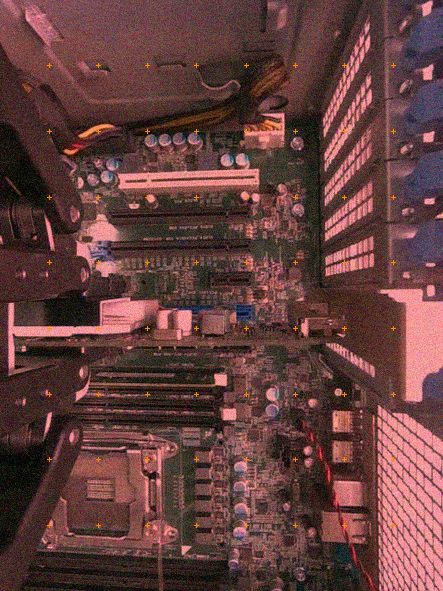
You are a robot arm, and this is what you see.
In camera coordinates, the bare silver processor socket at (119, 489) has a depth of 233 millimetres.
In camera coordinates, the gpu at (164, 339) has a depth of 122 millimetres.
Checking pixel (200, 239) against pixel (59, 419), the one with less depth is pixel (59, 419).
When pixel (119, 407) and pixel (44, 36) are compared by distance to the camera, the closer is pixel (44, 36).
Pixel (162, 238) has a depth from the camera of 232 millimetres.
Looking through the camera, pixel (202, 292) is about 231 millimetres away.
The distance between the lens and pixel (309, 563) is 227 millimetres.
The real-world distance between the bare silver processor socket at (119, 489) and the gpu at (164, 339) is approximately 164 millimetres.
